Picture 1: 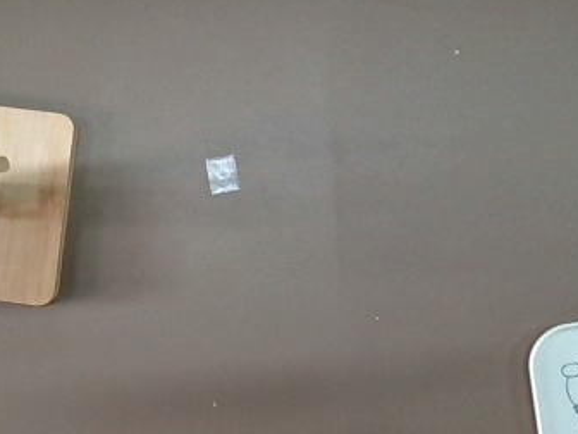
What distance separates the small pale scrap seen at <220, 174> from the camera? 55.7cm
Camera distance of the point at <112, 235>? 55.1cm
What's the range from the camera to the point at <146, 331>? 54.7cm
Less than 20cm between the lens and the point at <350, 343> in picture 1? no
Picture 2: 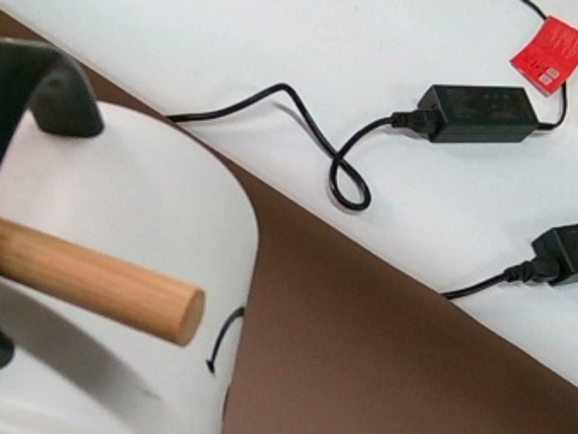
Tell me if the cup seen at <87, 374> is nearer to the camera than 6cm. no
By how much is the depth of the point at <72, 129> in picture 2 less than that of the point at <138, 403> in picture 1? 40.6cm
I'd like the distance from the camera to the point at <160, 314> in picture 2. 9.2cm
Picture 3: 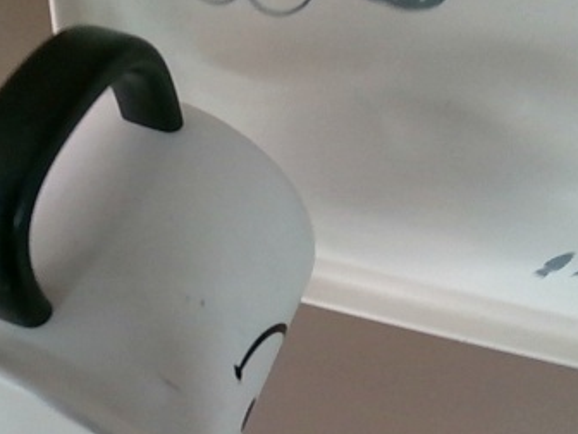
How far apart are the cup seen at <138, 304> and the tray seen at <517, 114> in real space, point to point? 14.7cm
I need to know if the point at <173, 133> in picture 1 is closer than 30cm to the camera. no
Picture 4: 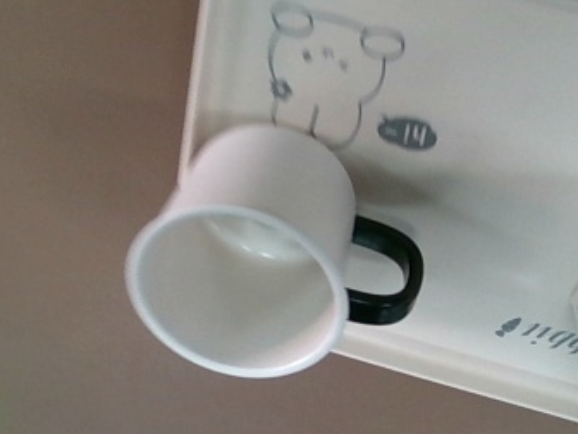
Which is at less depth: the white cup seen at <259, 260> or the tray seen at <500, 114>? the tray
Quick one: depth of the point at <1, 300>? 43.4cm
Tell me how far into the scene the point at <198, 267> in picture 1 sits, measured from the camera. 55.2cm
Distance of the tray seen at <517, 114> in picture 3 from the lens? 22.2cm
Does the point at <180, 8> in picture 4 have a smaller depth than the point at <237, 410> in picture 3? no
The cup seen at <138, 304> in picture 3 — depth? 12.8cm
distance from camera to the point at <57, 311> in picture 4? 42.9cm
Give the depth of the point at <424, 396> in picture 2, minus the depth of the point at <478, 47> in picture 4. 19.1cm
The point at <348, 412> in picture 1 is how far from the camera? 54.8cm
